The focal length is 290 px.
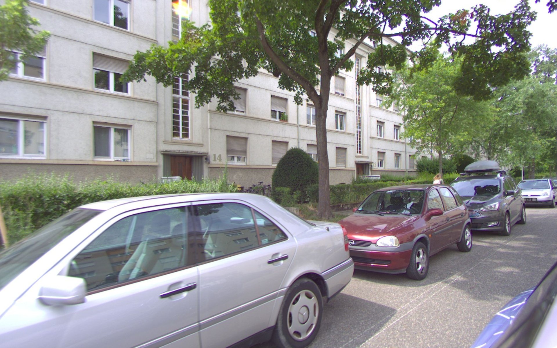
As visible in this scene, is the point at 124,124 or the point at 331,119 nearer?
the point at 124,124

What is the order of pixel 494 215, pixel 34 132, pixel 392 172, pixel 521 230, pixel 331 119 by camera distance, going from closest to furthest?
1. pixel 494 215
2. pixel 521 230
3. pixel 34 132
4. pixel 331 119
5. pixel 392 172

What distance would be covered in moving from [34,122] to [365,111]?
24619mm

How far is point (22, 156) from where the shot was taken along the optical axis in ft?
37.0

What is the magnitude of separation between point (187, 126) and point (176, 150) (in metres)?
1.83

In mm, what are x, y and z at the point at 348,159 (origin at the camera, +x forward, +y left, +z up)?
(25223, -6464, 903)

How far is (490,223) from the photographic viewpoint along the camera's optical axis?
7322 mm

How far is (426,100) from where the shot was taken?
18699 mm

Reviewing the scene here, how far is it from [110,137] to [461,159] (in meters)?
33.6

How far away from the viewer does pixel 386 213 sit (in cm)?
635

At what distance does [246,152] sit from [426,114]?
11220 mm

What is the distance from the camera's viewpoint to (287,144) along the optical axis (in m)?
20.6

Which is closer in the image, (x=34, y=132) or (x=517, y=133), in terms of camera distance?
(x=34, y=132)

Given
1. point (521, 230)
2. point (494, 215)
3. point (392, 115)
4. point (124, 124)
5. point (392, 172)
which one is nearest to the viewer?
point (494, 215)

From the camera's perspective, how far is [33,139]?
11751 mm

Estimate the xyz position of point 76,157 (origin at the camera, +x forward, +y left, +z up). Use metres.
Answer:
(12.26, 8.43, 0.53)

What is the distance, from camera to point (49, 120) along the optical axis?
38.4 feet

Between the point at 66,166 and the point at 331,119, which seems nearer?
the point at 66,166

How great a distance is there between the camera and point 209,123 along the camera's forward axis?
16.5 m

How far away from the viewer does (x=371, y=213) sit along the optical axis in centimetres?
614

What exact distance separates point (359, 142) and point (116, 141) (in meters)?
20.5

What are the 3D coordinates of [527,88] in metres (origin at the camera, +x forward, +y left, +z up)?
(21.98, -19.29, 6.06)

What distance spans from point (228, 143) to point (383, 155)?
726 inches
